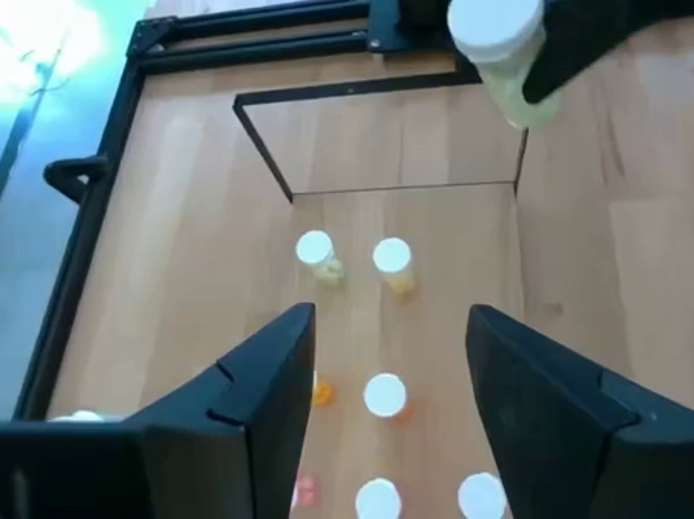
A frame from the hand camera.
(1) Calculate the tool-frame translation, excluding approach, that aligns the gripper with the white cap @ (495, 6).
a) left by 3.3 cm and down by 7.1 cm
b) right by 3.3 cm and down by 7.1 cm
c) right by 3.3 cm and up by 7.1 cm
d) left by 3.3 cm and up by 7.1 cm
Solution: c
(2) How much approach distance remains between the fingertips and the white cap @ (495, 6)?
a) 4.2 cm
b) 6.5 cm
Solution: b
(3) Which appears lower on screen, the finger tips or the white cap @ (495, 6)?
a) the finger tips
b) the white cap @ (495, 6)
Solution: a
